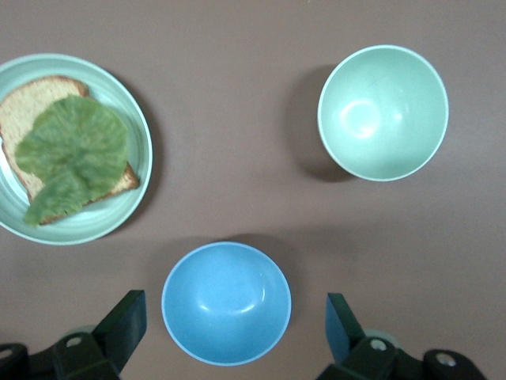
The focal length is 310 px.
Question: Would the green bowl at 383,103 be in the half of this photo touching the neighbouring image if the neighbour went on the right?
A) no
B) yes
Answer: B)

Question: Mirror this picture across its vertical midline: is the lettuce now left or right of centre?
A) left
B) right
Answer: B)

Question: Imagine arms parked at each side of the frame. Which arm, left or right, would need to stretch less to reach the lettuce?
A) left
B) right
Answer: A)

